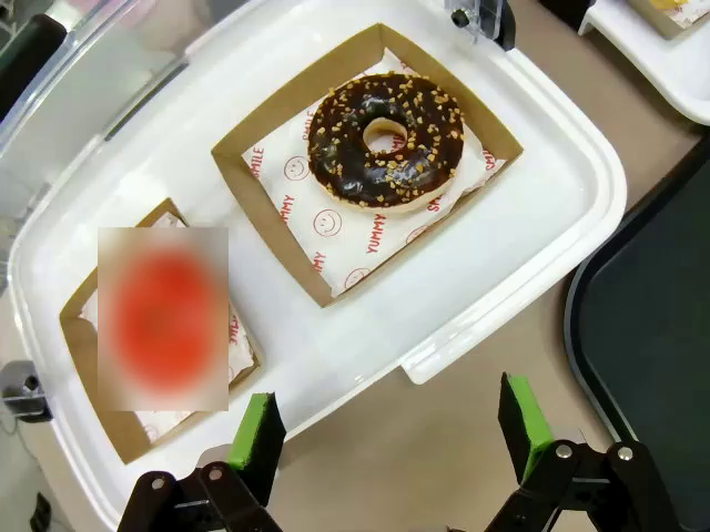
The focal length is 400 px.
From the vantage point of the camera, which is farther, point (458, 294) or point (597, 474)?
point (458, 294)

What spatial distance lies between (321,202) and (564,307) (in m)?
0.163

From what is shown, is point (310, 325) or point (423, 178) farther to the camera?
point (310, 325)

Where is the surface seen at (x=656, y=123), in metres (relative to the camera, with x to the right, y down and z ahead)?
(0.215, -0.106, 0.215)

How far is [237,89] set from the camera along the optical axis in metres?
0.283

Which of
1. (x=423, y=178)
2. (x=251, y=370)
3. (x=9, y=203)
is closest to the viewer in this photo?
(x=423, y=178)

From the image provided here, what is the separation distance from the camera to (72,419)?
26.4 cm

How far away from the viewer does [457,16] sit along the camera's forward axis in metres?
0.202

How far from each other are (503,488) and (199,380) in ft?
0.652

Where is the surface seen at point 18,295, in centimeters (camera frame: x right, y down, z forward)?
(-32.4, 2.3, 28.9)

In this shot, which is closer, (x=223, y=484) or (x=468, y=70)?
(x=223, y=484)

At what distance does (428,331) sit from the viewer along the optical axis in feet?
0.738

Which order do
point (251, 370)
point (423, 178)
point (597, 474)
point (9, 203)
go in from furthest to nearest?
point (9, 203) → point (251, 370) → point (423, 178) → point (597, 474)

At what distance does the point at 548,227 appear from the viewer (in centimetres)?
21.7

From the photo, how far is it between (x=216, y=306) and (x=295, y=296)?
5.0 centimetres

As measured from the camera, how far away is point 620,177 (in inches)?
7.73

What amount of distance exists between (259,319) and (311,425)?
0.075m

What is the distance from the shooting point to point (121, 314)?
0.776 feet

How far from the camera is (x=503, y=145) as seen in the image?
218 mm

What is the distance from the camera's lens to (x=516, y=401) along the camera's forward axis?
116mm

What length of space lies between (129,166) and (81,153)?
51 mm

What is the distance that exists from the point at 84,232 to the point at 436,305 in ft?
0.990

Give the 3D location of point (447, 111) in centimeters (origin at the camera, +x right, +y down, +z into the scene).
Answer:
(5.3, -9.1, 21.2)
